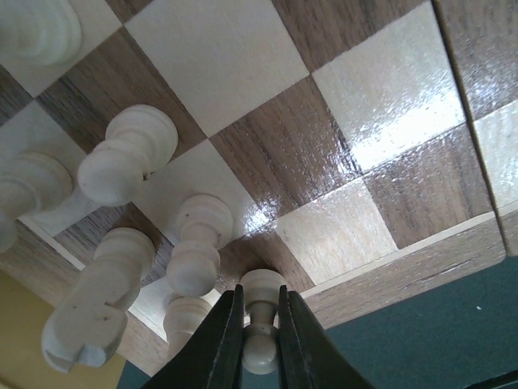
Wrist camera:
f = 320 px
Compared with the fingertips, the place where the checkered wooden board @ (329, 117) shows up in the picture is higher.
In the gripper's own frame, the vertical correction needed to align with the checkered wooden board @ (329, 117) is 5.5 cm up.
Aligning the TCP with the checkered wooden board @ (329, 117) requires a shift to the right.
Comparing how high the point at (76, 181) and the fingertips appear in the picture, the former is higher.
